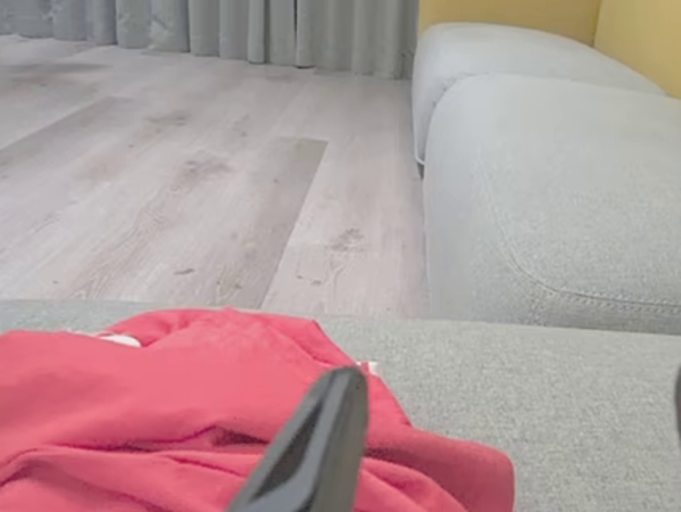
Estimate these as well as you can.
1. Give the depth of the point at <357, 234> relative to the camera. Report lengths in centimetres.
Roughly 166.2 cm.
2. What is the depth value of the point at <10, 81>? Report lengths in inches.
Roughly 112.0 in.
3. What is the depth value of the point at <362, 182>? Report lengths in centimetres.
Roughly 203.2 cm.
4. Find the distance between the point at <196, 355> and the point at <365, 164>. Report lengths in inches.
Roughly 77.3 in.
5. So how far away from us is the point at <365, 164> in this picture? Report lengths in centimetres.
Roughly 218.5 cm.
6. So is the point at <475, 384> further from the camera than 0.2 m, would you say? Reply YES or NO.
YES.
